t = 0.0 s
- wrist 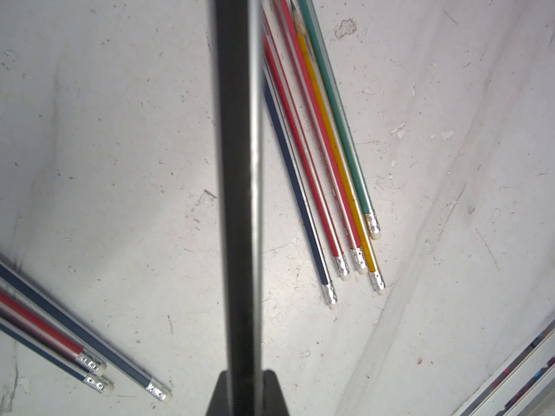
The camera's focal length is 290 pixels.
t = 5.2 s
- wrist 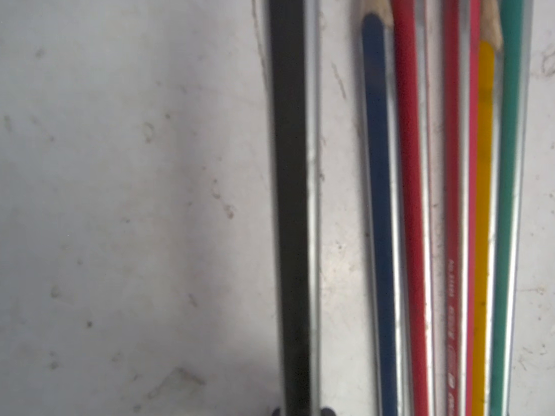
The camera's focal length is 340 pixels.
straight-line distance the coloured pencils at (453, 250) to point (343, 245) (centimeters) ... 3
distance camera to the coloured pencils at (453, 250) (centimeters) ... 9
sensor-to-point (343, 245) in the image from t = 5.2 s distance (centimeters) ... 9
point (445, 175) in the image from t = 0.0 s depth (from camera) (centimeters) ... 22
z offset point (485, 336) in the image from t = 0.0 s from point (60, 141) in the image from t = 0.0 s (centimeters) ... 10
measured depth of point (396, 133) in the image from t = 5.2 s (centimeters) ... 8
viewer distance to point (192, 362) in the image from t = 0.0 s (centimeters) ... 19
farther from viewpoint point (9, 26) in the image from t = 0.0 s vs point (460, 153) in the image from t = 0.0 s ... point (460, 153) in the image from t = 0.0 s
